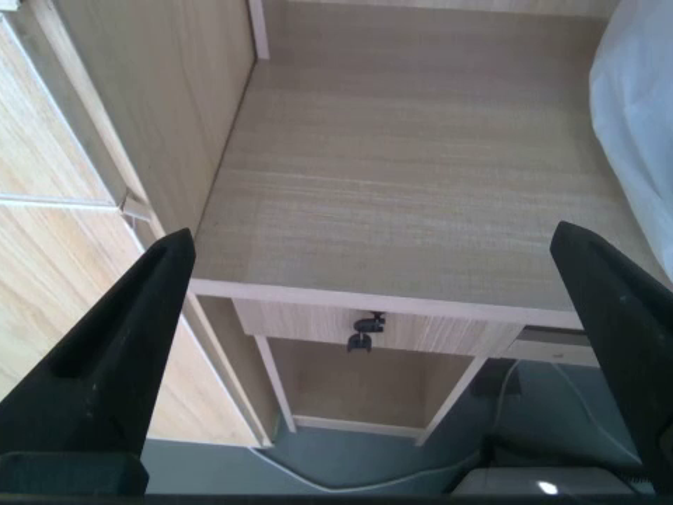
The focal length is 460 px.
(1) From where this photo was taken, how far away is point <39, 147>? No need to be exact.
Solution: Close to 25 cm.
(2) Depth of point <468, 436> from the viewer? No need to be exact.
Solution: Somewhere near 97 cm.
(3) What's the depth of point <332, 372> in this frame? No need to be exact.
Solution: Its depth is about 92 cm.
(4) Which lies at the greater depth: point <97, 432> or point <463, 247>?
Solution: Point <463, 247> is the more distant one.
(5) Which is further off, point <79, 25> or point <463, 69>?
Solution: That would be point <463, 69>.
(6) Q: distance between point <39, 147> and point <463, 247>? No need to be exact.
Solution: Close to 32 cm.
